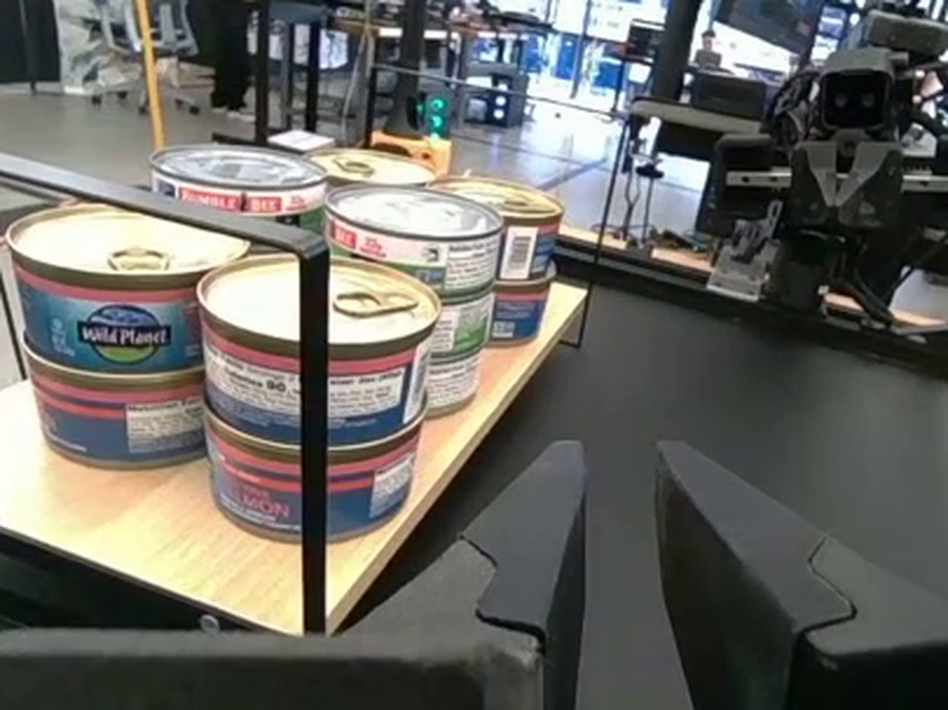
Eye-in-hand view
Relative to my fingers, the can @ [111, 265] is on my left.
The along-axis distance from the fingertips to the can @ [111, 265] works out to 17.0 centimeters.
